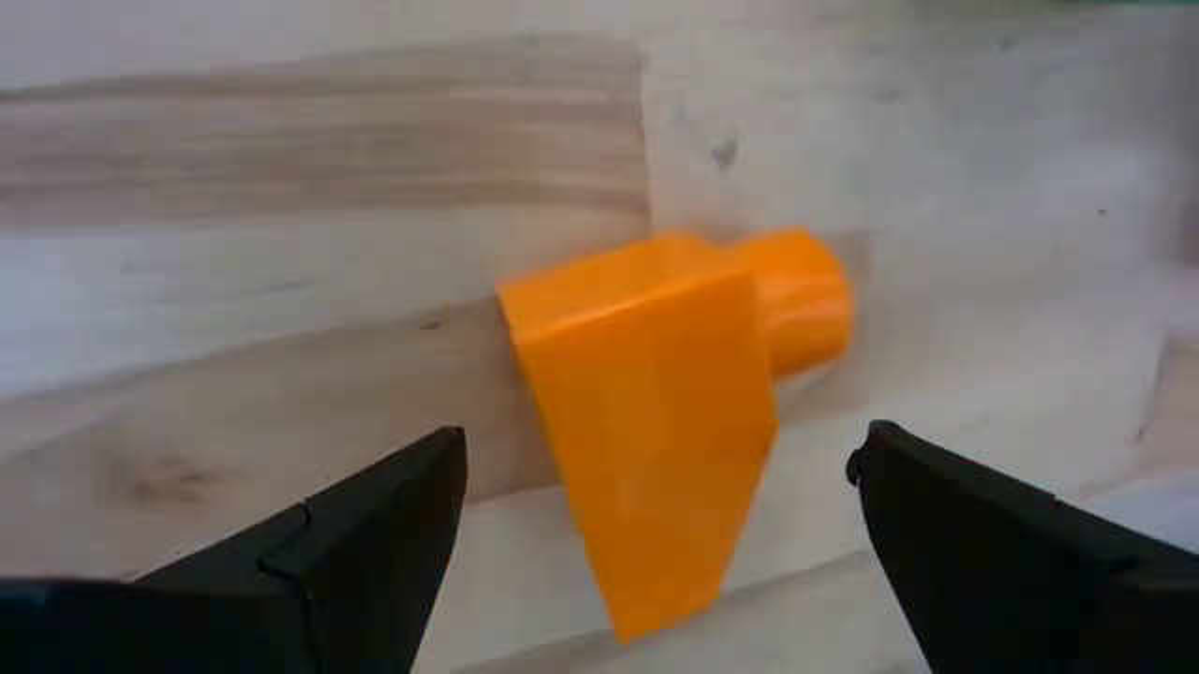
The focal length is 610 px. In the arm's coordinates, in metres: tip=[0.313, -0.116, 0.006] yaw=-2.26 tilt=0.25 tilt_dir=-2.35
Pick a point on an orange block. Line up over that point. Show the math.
Orange block: pixel (666, 401)
Going straight down, the gripper lands at: (661, 448)
Offset right in the picture ≈ -0.004 m
Offset up in the picture ≈ 0.016 m
Picture right, in the arm's axes = (cos(yaw), sin(yaw)) = (cos(-2.26), sin(-2.26)) = (-0.636, -0.772)
Picture up, in the arm's axes = (-sin(yaw), cos(yaw)) = (0.772, -0.636)
Move = offset right × picture right + offset up × picture up = -0.004 × (-0.636, -0.772) + 0.016 × (0.772, -0.636) = (0.015, -0.007) m
Target = tip + move = (0.313, -0.116) + (0.015, -0.007) = (0.328, -0.123) m
Length of the move = √(0.015² + (-0.007)²) = 0.017 m
Lined up before the move (within 0.02 m)? 0.017 < 0.02, so yes
